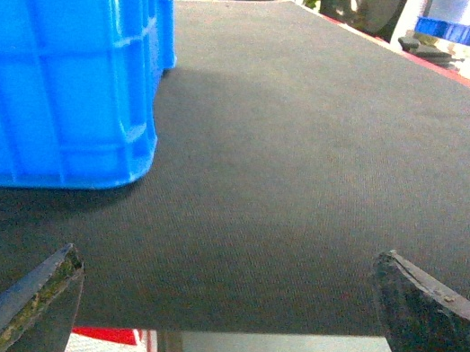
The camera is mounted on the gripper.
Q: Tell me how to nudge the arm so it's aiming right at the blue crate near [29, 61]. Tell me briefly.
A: Roughly 96 millimetres left and 29 millimetres up.
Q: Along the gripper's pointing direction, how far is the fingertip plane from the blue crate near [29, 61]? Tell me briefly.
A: Close to 110 millimetres.
